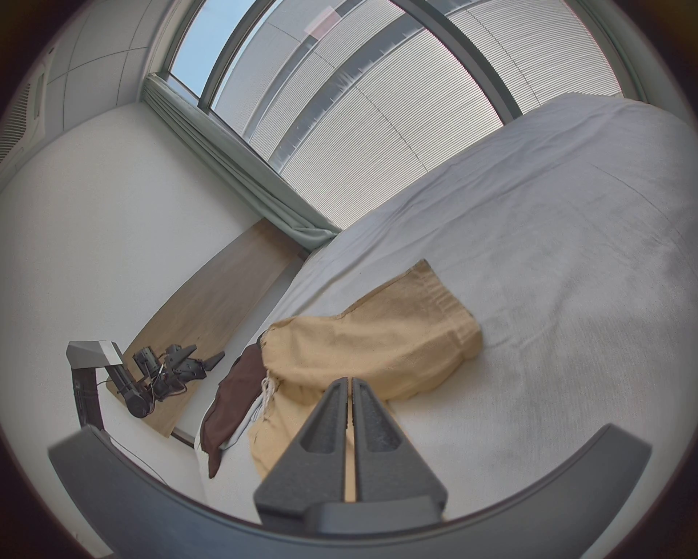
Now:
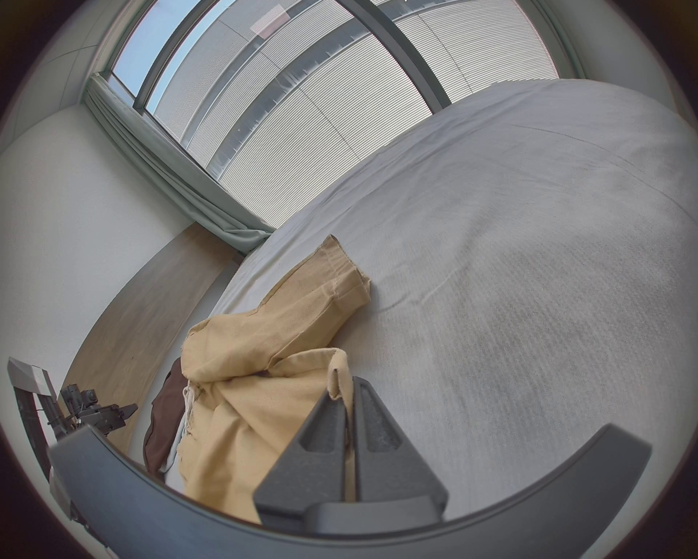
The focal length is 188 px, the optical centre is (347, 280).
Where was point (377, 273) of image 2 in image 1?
[480, 312]
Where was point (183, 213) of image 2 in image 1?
[252, 209]
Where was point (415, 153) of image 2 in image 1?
[498, 177]
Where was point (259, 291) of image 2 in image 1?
[339, 297]
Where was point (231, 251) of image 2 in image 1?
[297, 247]
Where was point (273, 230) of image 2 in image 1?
[339, 231]
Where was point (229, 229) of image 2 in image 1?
[297, 227]
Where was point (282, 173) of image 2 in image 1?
[350, 175]
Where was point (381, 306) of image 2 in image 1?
[487, 344]
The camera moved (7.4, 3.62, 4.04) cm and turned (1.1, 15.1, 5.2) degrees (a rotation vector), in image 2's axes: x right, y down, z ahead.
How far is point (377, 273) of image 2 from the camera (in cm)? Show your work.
In image 1: (480, 312)
Lens distortion: too large to triangulate
Estimated depth ≈ 18.3 cm
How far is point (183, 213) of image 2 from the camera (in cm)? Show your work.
In image 1: (252, 209)
Lens distortion: too large to triangulate
Estimated depth ≈ 101.6 cm
